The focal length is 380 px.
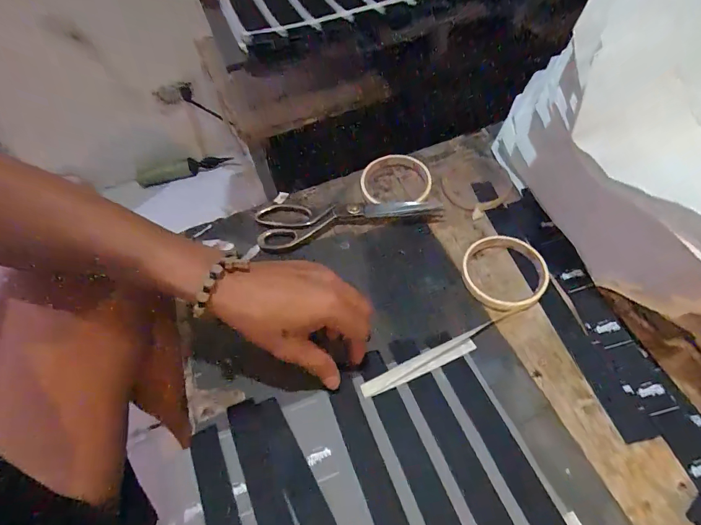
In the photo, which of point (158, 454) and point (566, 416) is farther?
point (158, 454)

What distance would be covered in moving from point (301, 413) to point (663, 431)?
0.31 meters

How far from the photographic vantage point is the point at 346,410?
335 mm

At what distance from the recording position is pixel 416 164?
50.4cm

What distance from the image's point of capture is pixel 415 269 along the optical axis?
43.8 cm

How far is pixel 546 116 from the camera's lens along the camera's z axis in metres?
0.46

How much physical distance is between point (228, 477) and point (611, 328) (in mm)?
377

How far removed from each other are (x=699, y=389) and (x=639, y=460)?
0.09 m

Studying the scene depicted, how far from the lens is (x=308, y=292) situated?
306 millimetres

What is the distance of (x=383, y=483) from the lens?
1.005 ft

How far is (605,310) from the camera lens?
38.3cm

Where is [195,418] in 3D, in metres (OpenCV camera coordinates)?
(-0.139, 0.141, 0.342)

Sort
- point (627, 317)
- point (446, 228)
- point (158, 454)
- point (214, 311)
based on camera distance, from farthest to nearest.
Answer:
point (158, 454) > point (446, 228) > point (627, 317) > point (214, 311)

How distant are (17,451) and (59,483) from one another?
0.165ft

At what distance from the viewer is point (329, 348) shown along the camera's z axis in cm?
32.4

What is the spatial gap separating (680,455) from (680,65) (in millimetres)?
378

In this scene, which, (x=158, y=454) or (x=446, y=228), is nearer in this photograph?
(x=446, y=228)

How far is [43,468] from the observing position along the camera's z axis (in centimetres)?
34.9

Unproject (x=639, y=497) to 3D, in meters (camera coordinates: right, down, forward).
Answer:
(0.224, 0.182, 0.294)

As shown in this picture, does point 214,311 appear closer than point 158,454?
Yes

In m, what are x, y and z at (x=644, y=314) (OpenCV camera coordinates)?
(0.290, 0.052, 0.374)

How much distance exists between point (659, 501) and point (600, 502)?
42 millimetres

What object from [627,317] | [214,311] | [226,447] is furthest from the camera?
[627,317]
